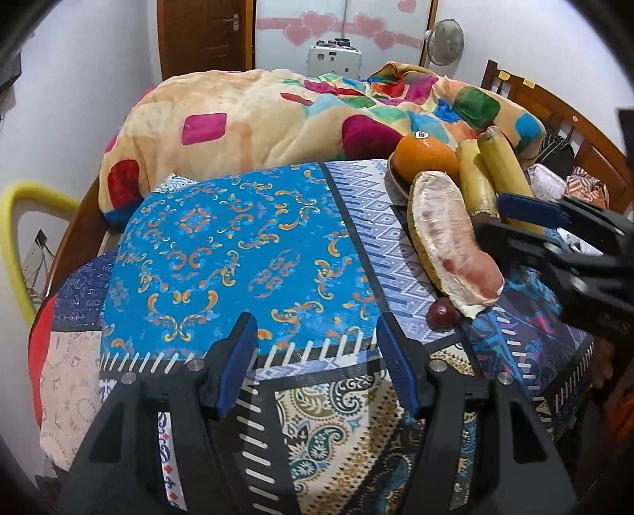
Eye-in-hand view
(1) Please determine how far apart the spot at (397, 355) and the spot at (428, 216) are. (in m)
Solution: 0.109
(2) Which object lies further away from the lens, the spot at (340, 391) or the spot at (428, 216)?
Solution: spot at (428, 216)
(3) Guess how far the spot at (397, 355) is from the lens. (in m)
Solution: 0.086
